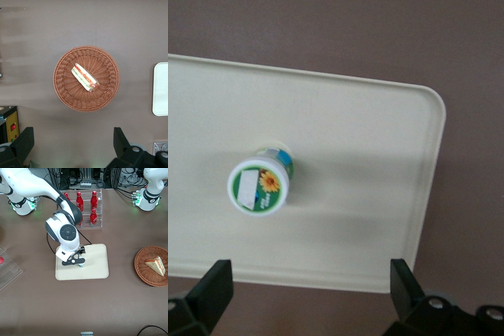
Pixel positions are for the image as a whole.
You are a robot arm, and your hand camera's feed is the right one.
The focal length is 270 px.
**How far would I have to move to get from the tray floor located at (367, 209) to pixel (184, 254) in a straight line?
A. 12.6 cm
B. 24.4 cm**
B. 24.4 cm

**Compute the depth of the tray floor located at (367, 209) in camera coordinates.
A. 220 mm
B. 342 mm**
B. 342 mm

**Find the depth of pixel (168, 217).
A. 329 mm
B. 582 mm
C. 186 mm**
A. 329 mm

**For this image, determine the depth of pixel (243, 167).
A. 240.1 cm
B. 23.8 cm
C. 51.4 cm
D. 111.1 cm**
B. 23.8 cm

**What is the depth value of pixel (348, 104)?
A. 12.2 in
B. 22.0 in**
A. 12.2 in

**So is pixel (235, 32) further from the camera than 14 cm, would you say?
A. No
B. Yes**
B. Yes

